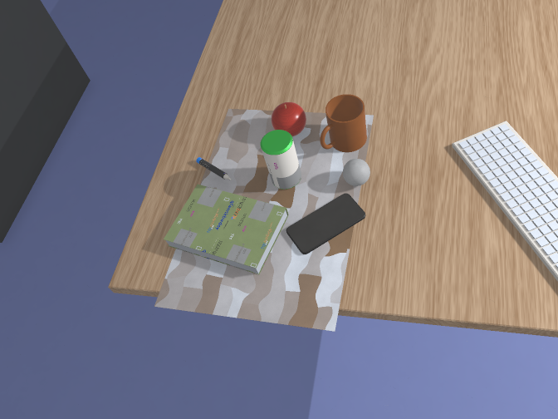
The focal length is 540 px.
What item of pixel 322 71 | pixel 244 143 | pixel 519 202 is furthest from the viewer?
pixel 322 71

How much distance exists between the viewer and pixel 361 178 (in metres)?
1.09

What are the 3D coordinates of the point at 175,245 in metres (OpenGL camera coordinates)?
(-0.210, -0.074, -1.121)

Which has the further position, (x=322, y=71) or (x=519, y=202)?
(x=322, y=71)

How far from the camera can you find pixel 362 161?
1.10 meters

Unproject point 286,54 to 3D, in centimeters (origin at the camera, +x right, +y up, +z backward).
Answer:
(1.9, 40.2, -141.2)

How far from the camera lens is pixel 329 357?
1.65 m

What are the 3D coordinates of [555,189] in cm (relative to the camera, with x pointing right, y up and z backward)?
(53.3, 3.8, -102.3)

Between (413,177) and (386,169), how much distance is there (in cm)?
6.0

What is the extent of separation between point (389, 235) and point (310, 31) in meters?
0.67

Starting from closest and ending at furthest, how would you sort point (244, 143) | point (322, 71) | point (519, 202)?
point (519, 202) < point (244, 143) < point (322, 71)

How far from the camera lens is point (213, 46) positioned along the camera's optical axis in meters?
1.48

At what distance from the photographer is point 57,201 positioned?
87.37 inches

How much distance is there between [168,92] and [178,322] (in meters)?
1.12

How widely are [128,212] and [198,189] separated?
1.03 m

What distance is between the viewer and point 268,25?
149.4 cm

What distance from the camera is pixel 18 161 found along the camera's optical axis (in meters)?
2.20

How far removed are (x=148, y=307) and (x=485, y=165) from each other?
4.057ft

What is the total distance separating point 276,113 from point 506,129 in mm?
495

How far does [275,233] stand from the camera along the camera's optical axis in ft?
3.56

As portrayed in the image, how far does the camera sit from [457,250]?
1.01 metres

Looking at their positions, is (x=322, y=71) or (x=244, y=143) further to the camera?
(x=322, y=71)
